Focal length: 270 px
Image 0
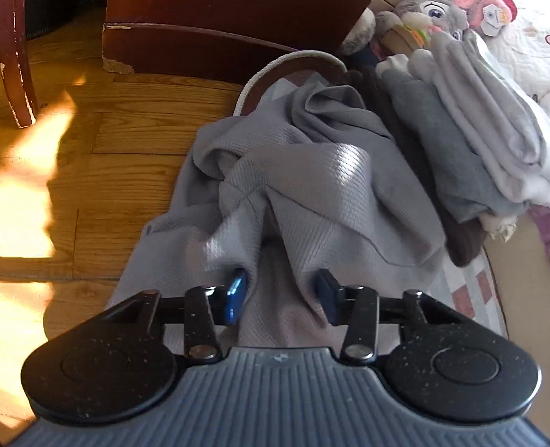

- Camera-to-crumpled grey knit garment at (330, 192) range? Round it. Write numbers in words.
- fifteen centimetres
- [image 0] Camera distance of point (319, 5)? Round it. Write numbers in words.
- twenty-six centimetres
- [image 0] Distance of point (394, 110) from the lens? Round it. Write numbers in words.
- twenty-four centimetres
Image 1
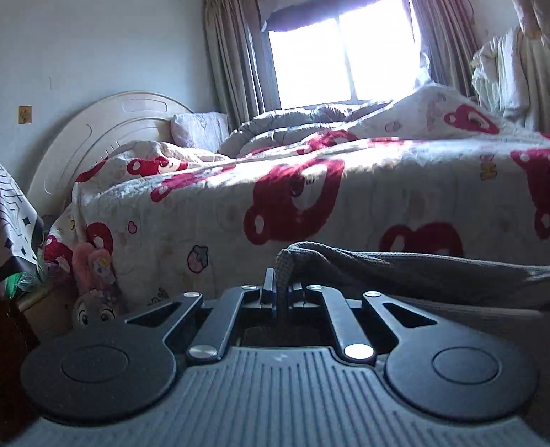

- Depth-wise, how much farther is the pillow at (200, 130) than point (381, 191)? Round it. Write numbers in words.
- one hundred centimetres
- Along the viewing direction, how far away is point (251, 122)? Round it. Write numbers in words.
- one hundred forty-one centimetres
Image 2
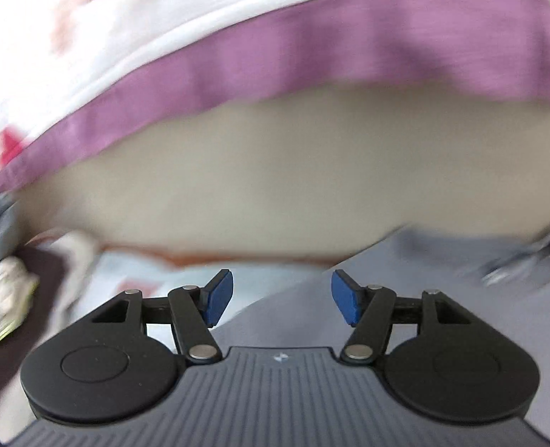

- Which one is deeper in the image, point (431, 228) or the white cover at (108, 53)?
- point (431, 228)
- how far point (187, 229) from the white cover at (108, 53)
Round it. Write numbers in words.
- nineteen centimetres
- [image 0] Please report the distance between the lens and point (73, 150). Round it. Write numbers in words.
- twenty-one centimetres
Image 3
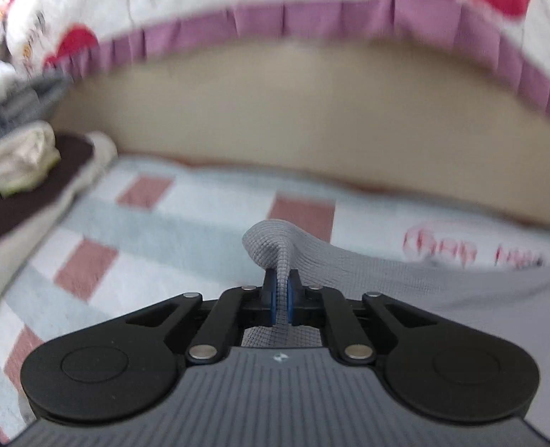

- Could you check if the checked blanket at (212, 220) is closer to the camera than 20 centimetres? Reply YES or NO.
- NO
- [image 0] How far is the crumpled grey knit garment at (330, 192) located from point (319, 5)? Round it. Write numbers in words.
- thirty centimetres
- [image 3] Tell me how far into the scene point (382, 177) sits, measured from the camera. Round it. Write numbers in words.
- thirty-two centimetres
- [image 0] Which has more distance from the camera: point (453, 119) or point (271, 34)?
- point (271, 34)
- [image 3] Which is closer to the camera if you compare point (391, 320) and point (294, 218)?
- point (391, 320)
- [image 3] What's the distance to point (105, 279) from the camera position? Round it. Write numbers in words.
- twenty-one centimetres
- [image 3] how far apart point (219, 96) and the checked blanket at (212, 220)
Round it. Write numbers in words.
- sixteen centimetres
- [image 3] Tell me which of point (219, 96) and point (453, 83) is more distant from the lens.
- point (219, 96)
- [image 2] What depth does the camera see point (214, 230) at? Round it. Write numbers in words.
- twenty-six centimetres
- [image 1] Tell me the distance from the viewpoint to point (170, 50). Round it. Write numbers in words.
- one hundred forty-seven centimetres
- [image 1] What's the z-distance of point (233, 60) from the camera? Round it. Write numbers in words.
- one hundred seventy-eight centimetres
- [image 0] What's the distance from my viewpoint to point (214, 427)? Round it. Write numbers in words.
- four centimetres
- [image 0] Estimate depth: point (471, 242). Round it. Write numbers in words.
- twenty centimetres
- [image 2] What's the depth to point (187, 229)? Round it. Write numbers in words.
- twenty-seven centimetres
